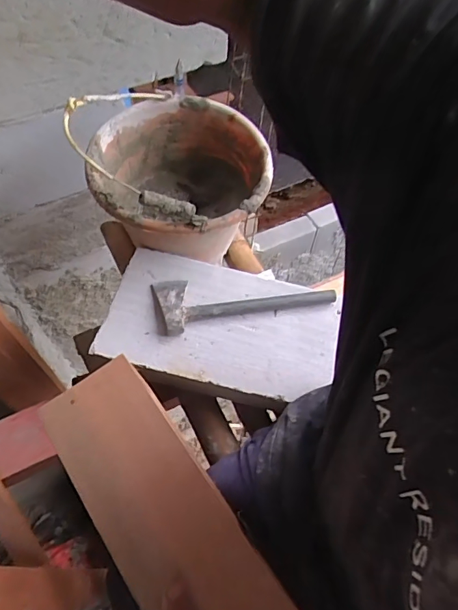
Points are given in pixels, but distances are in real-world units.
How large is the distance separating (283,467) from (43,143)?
0.719 m

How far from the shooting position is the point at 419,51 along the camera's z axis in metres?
0.208

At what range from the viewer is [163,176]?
820mm

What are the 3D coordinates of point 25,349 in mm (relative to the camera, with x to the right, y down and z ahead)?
(-381, 83, 821)

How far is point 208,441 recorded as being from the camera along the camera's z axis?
2.245 ft

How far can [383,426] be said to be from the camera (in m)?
0.287

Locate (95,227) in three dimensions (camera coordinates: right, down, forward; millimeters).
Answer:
(-319, -186, 1053)

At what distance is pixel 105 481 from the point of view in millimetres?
448

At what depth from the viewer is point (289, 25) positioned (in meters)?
0.226

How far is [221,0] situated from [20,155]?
0.731m

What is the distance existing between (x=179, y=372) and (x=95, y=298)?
71.3 cm

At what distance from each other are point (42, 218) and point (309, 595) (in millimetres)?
869

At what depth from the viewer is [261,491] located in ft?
1.798

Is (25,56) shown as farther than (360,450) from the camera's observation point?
Yes

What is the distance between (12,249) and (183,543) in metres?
0.807

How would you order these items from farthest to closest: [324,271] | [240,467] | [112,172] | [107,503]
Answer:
1. [324,271]
2. [112,172]
3. [240,467]
4. [107,503]

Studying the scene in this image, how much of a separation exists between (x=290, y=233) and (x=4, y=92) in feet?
3.226

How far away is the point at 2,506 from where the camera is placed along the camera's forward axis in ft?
1.446

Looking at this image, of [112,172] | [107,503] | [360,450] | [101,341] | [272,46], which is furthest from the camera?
[112,172]

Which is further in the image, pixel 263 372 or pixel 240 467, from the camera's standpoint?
pixel 263 372

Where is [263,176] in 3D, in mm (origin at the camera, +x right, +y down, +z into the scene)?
(53, -198, 679)

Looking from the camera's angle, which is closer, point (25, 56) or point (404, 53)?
point (404, 53)

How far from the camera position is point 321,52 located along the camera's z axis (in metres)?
0.226
